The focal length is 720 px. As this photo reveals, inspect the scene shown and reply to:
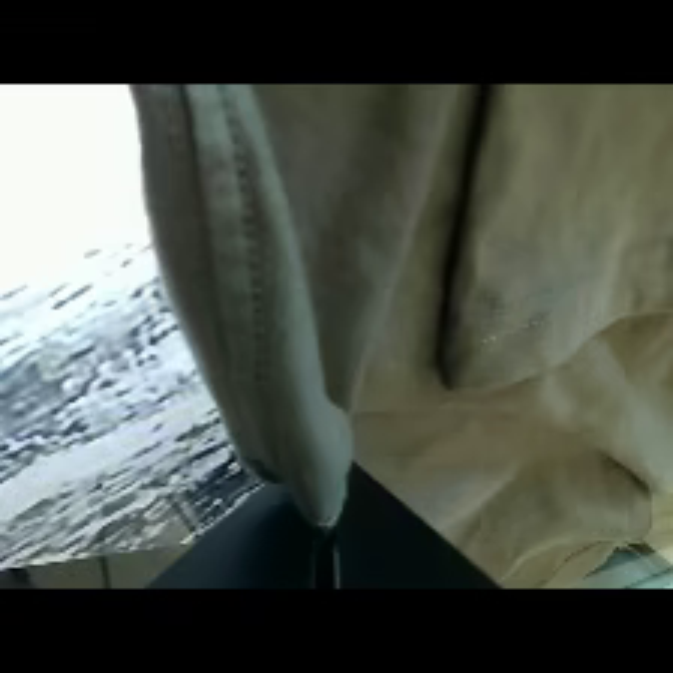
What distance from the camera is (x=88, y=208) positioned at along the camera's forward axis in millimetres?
153

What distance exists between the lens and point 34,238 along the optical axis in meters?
0.152

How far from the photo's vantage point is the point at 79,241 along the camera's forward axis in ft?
0.510

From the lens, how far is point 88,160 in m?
0.147

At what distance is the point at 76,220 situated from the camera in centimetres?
15.3

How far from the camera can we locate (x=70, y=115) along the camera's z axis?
14.2 cm

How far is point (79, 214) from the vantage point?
153mm
